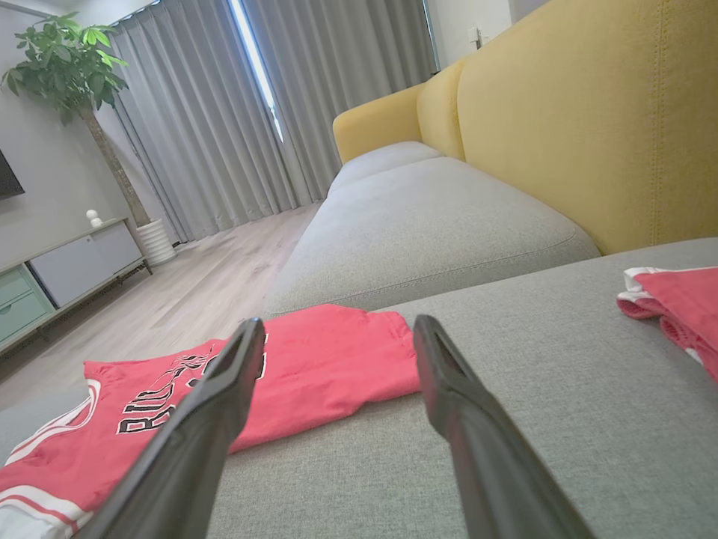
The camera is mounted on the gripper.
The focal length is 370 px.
What's the distance to the yellow backrest at (639,113) from the camera position?
A: 18 inches
B: 33 inches
A

From the camera's point of view, is the spot at pixel (446,263) more than 10 inches away?
A: No
B: Yes
B

Which has the larger depth value, the jersey at (304,374) or the spot at pixel (403,132)?
A: the jersey at (304,374)
B: the spot at pixel (403,132)
B

Quick one: depth of the spot at pixel (59,409)?
A: 16 inches
B: 28 inches
A

